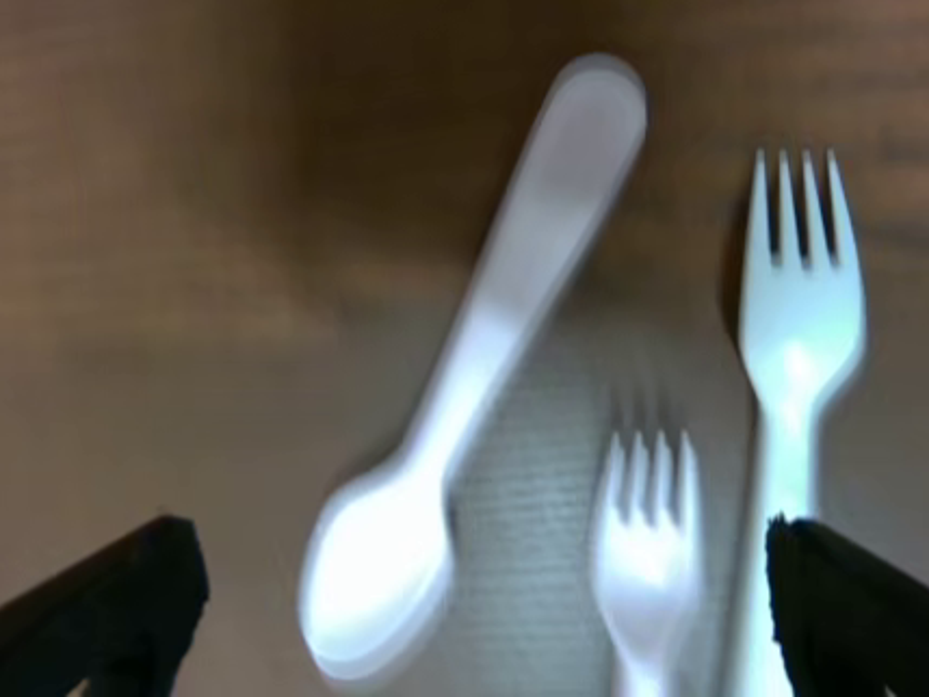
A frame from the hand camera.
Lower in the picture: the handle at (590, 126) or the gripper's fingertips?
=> The gripper's fingertips
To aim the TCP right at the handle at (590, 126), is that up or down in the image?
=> up
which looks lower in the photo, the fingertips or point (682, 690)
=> Point (682, 690)
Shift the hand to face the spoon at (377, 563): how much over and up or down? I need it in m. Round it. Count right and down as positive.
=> -0.02, 0.07
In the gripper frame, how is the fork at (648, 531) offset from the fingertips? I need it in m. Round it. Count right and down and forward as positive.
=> 0.04, 0.05, 0.06
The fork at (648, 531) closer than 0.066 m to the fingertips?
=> Nope
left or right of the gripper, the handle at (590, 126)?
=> right
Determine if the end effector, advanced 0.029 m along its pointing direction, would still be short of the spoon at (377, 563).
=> Yep
